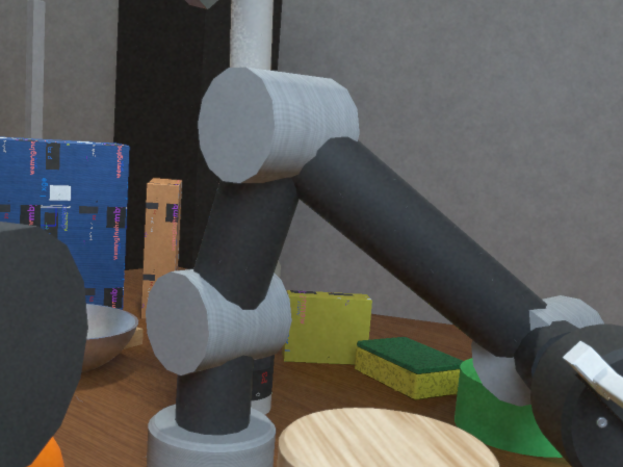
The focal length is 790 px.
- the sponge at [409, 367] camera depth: 73.9 cm
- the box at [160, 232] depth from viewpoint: 93.6 cm
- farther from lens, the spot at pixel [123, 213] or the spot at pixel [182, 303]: the spot at pixel [123, 213]
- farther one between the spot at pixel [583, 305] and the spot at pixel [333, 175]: the spot at pixel [583, 305]
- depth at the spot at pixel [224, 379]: 52.0 cm
